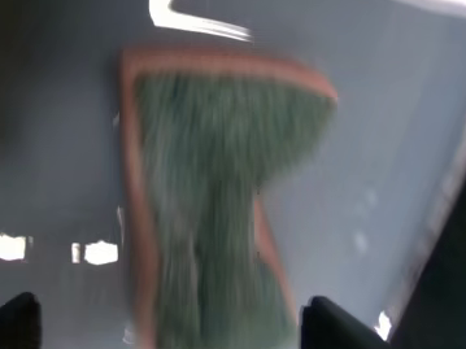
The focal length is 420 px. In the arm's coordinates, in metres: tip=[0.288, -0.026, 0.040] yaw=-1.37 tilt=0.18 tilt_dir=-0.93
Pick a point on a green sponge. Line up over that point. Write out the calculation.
Green sponge: pixel (217, 217)
Where the gripper would land: (150, 232)
Offset right in the image ≈ 0.020 m
Offset up in the image ≈ 0.004 m
Image right, in the arm's axes = (cos(yaw), sin(yaw)) = (cos(-1.37), sin(-1.37)) = (0.199, -0.980)
Image up, in the arm's axes = (-sin(yaw), cos(yaw)) = (0.980, 0.199)
Move = offset right · image right + offset up · image up = 0.020 · (0.199, -0.980) + 0.004 · (0.980, 0.199) = (0.008, -0.019) m
Target = tip + move = (0.288, -0.026) + (0.008, -0.019) = (0.296, -0.045) m
Length of the move = √(0.008² + (-0.019)²) = 0.021 m
Lined up before moving (within 0.02 m)? 0.021 ≥ 0.02, so no
